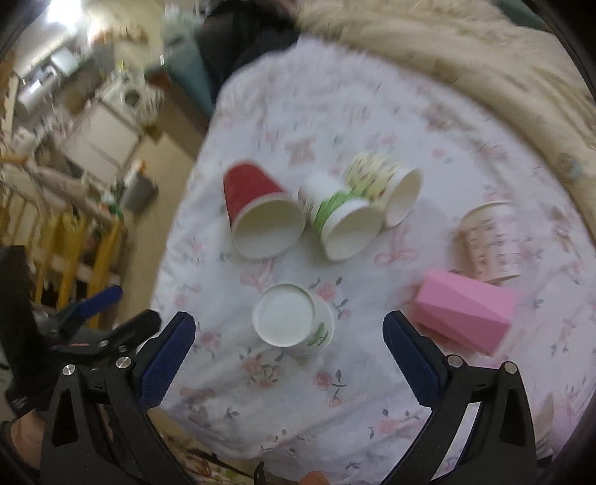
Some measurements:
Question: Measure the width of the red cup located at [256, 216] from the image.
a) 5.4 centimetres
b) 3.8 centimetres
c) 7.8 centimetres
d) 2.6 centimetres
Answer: c

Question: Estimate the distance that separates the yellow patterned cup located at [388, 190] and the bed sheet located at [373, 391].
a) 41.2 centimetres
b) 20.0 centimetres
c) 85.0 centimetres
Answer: b

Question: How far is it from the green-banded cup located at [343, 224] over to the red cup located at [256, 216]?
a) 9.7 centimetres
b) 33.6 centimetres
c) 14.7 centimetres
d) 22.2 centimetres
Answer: a

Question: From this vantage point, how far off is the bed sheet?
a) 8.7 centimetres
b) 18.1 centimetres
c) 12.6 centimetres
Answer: b

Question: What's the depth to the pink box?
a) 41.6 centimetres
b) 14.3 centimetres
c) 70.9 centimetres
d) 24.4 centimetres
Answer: b

